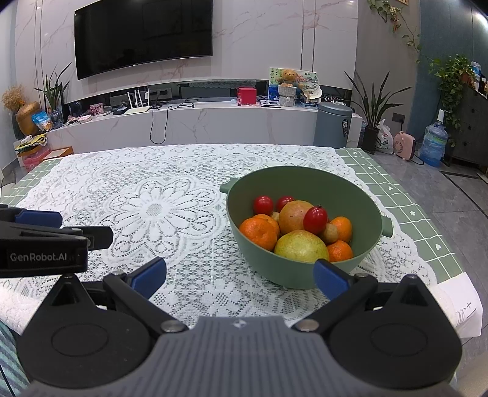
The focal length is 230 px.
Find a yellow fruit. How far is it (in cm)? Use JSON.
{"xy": [302, 245], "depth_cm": 23.6}
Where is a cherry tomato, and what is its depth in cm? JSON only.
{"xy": [316, 216], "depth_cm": 25.8}
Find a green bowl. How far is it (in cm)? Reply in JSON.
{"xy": [339, 196], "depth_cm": 32.5}
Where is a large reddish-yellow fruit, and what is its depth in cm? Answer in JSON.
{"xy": [292, 215], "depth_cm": 29.2}
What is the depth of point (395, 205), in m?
0.40
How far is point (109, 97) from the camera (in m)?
1.65
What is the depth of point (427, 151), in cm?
163.5
